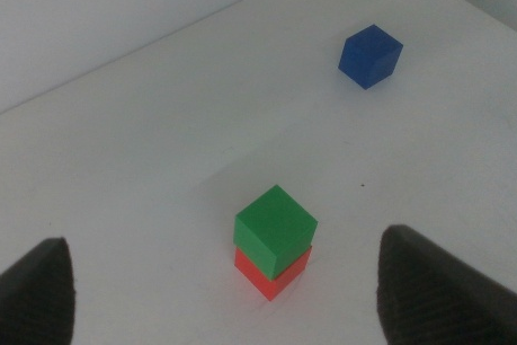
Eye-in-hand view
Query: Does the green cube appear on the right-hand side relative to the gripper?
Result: yes
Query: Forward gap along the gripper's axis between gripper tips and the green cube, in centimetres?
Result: 25.1 centimetres
